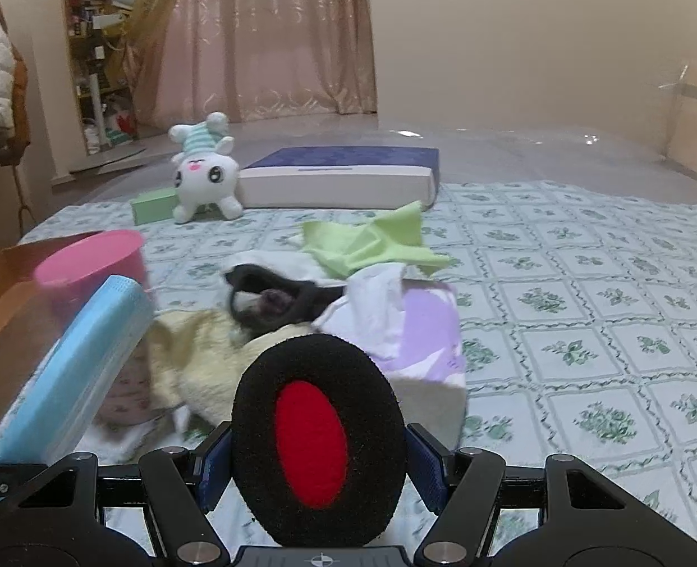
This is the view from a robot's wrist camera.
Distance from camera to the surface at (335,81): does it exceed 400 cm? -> No.
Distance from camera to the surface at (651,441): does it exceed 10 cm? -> Yes.
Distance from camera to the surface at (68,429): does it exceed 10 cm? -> Yes.
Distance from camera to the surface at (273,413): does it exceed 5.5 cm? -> Yes.
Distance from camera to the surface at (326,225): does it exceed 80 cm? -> No.
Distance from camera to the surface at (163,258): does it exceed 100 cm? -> No.
